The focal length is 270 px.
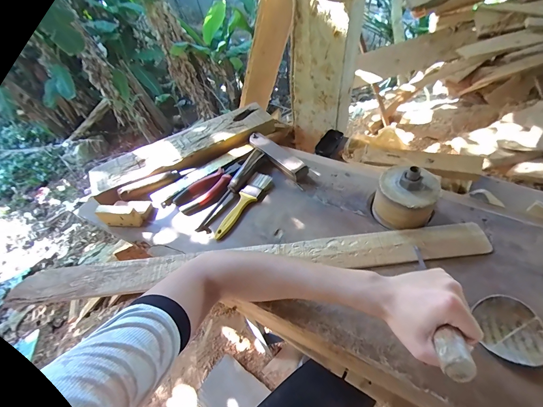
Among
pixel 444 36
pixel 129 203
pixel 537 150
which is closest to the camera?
pixel 129 203

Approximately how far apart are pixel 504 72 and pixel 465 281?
1.944 meters

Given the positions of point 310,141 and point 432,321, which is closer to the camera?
point 432,321

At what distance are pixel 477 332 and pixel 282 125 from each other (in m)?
0.725

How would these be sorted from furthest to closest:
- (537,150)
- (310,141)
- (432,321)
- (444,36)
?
1. (444,36)
2. (537,150)
3. (310,141)
4. (432,321)

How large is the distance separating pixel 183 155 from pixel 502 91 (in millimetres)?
2143

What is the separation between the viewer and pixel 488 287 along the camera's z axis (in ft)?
1.335

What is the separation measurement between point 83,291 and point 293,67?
28.86 inches

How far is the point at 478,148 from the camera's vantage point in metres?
1.362

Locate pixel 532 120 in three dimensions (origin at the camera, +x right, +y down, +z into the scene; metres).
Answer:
(1.295, -0.413, 1.296)

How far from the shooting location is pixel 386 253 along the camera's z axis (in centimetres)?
46.3

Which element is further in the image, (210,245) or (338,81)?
(338,81)

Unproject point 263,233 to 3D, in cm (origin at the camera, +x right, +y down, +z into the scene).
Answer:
(-1.5, 5.8, 52.9)

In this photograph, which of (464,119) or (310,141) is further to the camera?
(464,119)

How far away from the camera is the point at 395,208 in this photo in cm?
46.7

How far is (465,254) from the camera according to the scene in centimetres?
44.7

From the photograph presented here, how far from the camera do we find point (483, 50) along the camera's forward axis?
1559mm

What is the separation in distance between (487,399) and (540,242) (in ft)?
0.930

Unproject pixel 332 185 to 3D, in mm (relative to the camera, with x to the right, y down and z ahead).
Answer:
(134, -40, 587)

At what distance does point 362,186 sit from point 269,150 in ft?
0.776

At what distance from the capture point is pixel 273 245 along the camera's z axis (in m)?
0.504

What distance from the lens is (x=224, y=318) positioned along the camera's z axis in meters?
1.197

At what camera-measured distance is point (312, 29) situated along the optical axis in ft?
2.180
